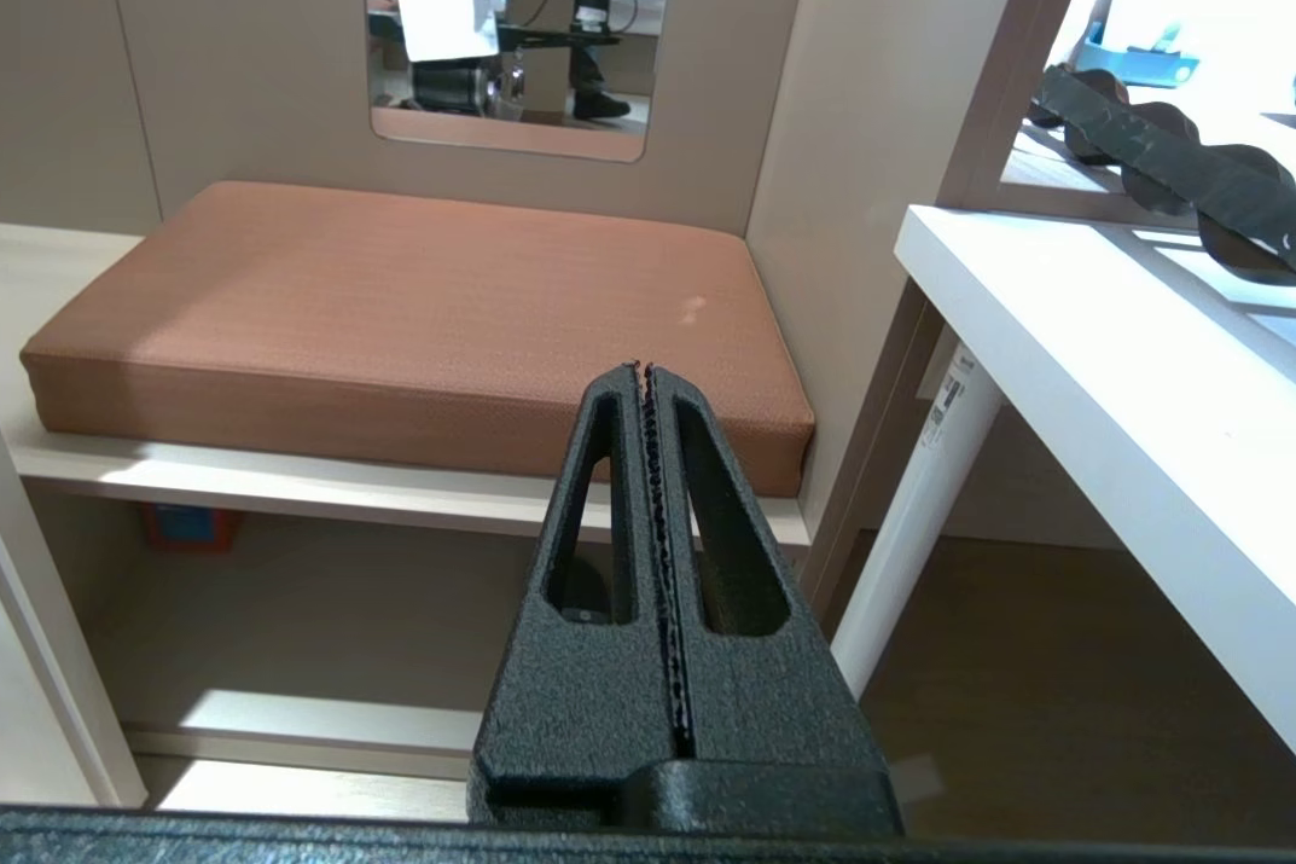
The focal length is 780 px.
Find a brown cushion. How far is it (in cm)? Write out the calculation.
Position in the image: (417, 319)
Endpoints: (73, 299), (793, 366)
Span in pixels = √((793 − 73)² + (366 − 299)²) = 723 px
True span ≈ 66.4 cm
Depth = focal length × true span / span in pixels = 780 × 66.4 / 723 = 71.6 cm
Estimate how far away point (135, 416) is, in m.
0.676
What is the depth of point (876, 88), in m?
0.596
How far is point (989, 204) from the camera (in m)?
0.481
